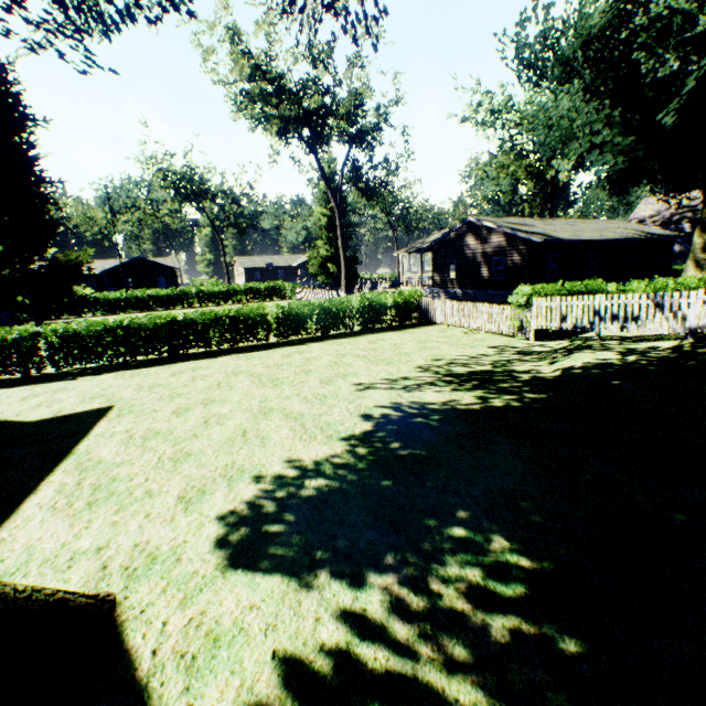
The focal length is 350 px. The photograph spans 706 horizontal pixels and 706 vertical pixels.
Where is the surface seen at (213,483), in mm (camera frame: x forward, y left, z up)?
(5785, 2287, -2142)

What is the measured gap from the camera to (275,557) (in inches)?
166

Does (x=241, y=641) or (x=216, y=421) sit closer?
(x=241, y=641)

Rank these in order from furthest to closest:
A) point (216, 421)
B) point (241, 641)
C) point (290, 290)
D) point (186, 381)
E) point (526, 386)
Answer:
point (290, 290)
point (186, 381)
point (526, 386)
point (216, 421)
point (241, 641)

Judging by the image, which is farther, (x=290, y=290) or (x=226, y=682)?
(x=290, y=290)

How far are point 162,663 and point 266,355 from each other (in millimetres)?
11766

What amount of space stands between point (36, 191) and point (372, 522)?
111 ft

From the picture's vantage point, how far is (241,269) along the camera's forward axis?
7375 centimetres

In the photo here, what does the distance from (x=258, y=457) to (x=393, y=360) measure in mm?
7232

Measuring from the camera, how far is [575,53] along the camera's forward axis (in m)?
17.8

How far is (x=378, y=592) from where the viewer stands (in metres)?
3.71

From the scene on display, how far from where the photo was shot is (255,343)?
1703 cm

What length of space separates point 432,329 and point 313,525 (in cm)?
1492

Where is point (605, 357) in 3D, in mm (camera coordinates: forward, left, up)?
(10383, -7414, -146)

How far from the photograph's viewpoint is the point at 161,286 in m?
62.2

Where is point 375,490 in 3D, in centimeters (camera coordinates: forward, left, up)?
(541, -35, -210)

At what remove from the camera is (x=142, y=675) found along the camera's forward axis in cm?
304

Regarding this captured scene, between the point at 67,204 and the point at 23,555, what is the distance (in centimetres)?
3131

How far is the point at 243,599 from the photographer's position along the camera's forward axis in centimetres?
371

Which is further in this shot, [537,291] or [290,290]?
[290,290]

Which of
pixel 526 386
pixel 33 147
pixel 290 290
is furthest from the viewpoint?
pixel 290 290

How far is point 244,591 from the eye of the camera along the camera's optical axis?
3.79m

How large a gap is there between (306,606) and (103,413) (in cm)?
818
